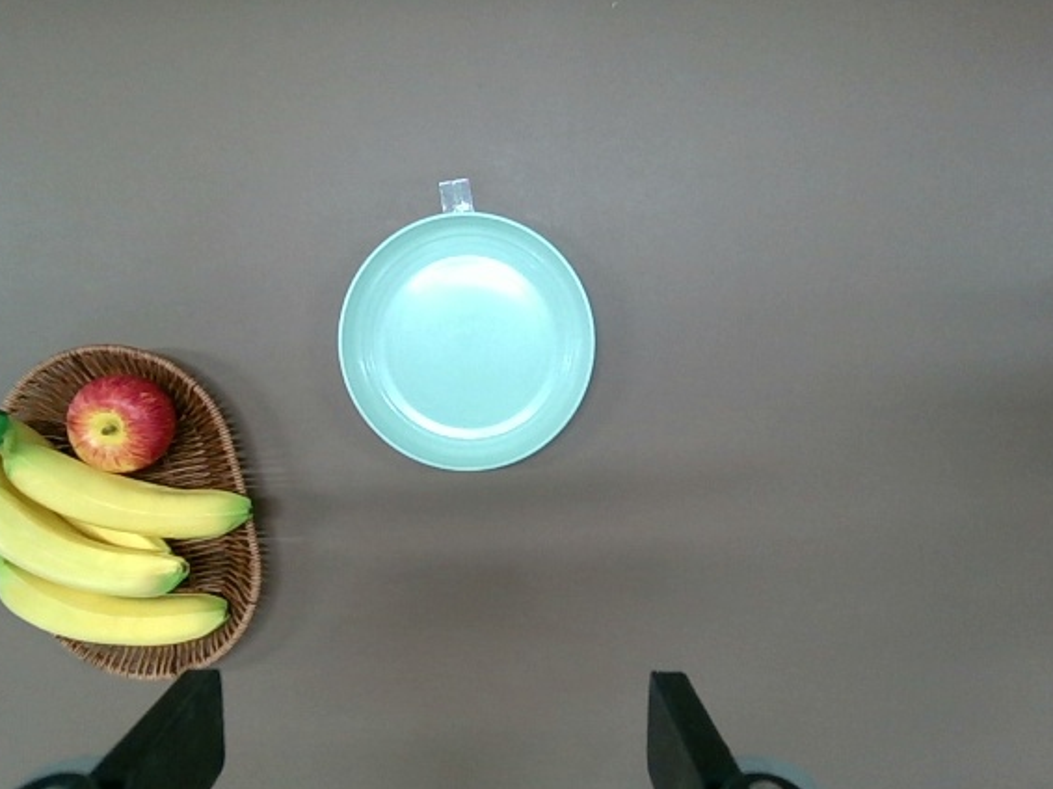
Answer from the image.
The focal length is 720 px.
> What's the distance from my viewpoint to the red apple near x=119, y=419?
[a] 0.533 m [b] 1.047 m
a
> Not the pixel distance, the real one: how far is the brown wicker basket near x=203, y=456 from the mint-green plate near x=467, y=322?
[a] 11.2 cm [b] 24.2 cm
b
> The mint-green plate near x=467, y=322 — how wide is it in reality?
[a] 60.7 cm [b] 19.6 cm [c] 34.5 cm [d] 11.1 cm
b
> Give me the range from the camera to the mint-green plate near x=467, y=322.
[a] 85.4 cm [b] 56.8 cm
b
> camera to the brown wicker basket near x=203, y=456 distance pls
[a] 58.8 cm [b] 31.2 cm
a
